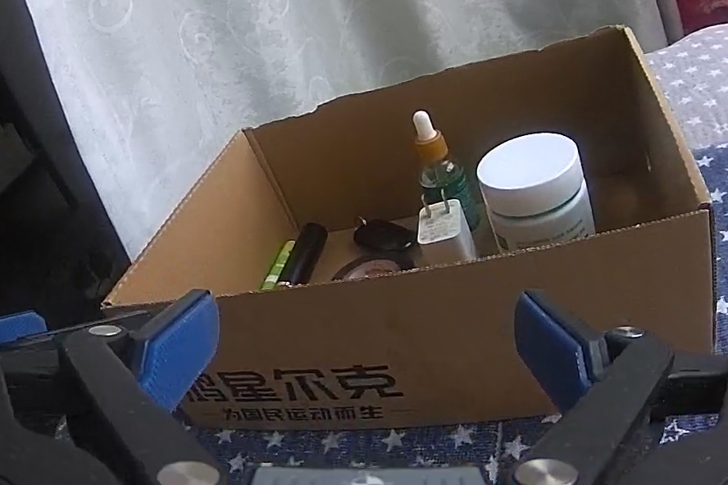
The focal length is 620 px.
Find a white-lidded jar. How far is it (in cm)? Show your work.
Pixel: (534, 184)
Edges: (484, 203), (584, 178)
Apparent size = sqrt((584 - 484)**2 + (203 - 178)**2) = 103 px
Real size ~ 4.9 cm
Distance from the camera = focal length * real size / apparent size = 620 * 4.9 / 103 = 29.5 cm
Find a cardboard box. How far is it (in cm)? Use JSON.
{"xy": [411, 347], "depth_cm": 26.7}
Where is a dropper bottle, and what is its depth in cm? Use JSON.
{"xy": [443, 181], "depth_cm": 41.6}
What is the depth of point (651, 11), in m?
1.129
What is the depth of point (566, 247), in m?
0.221
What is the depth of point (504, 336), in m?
0.252
